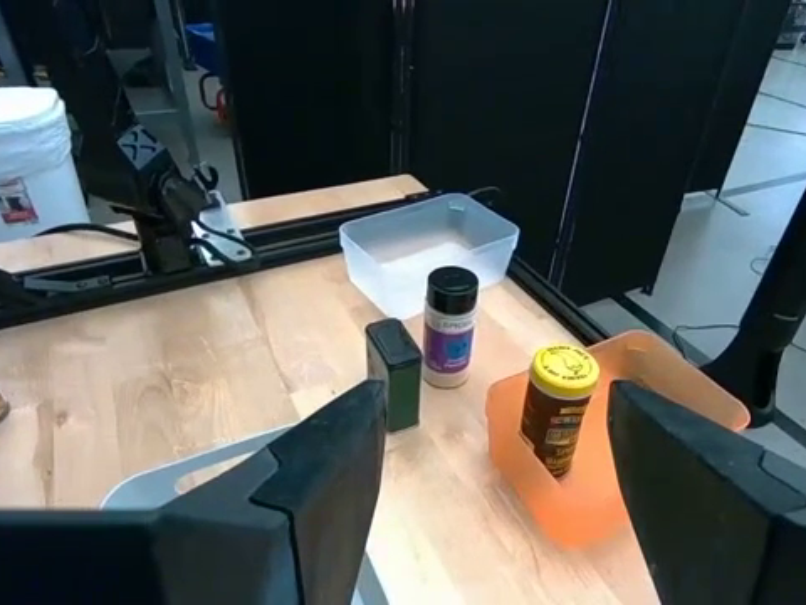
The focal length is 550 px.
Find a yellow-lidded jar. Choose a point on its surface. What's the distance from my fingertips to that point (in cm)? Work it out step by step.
Where the fingertips would meet: at (496, 397), depth ≈ 10.9 cm
Yellow-lidded jar: at (563, 384), depth ≈ 38.0 cm
Ahead = object depth - fingertip depth = 38.0 - 10.9 = 27.1 cm
Right of the fingertips ≈ 7.3 cm
Down from the fingertips ≈ 3.7 cm
Straight-line distance = sqrt(ahead^2 + right^2 + down^2) = sqrt(27.1^2 + 7.3^2 + 3.7^2) = 28.3 cm
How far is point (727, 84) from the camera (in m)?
2.505
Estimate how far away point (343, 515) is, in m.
0.077
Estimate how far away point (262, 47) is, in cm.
135.9
